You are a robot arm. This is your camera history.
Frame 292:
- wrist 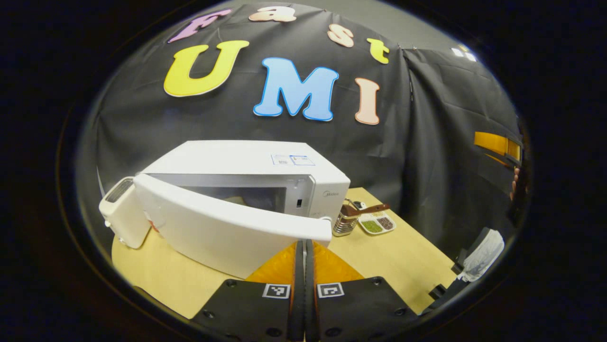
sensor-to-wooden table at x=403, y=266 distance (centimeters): 31.6
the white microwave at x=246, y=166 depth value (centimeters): 27.1
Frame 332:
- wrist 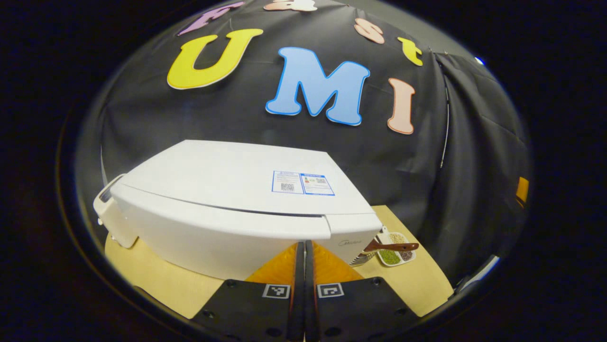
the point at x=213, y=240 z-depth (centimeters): 13.0
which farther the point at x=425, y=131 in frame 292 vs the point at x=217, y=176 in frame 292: point at x=425, y=131 in frame 292
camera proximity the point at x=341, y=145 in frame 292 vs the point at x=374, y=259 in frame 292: point at x=374, y=259 in frame 292
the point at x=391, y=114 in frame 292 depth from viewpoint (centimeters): 76.7
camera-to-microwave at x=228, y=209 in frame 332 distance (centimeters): 14.8
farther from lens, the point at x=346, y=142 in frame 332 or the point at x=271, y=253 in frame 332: point at x=346, y=142 in frame 332
